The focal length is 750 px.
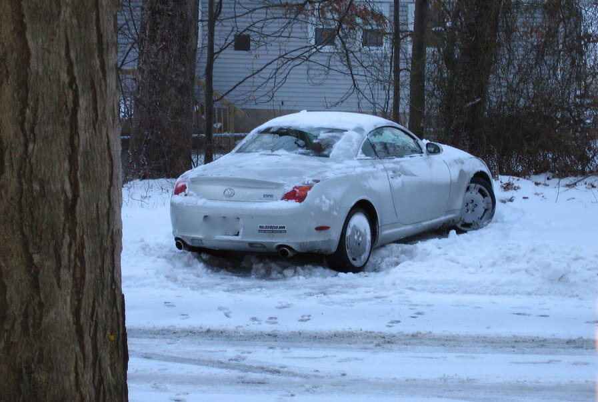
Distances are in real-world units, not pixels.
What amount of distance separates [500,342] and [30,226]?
3587 millimetres

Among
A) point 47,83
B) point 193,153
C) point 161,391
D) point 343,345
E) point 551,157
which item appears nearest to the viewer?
point 47,83

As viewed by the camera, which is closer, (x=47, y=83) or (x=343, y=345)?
(x=47, y=83)

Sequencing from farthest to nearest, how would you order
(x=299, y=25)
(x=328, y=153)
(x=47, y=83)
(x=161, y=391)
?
(x=299, y=25), (x=328, y=153), (x=161, y=391), (x=47, y=83)

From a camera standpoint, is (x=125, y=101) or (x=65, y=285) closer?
(x=65, y=285)

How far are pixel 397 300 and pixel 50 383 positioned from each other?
12.9 feet

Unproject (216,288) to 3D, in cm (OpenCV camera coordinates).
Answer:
(-74, 78, 670)

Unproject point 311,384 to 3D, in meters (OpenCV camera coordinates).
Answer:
(0.07, 1.05, 4.28)

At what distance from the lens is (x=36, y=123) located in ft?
8.29

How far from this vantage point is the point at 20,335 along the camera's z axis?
2.56 meters

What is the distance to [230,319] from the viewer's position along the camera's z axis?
18.7ft

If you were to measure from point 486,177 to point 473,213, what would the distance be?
0.62 metres

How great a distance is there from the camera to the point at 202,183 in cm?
719

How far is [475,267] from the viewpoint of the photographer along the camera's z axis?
6.98 metres

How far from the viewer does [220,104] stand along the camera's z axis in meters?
23.7

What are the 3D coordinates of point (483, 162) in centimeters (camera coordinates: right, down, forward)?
(238, -50, 967)

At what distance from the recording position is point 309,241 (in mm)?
6867

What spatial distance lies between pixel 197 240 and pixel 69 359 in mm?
4532

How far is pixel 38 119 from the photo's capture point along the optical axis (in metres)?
2.53

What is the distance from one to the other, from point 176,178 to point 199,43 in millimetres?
11527

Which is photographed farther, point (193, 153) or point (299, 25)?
point (299, 25)

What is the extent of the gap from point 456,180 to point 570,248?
200cm

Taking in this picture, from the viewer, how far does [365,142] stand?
7.88 metres
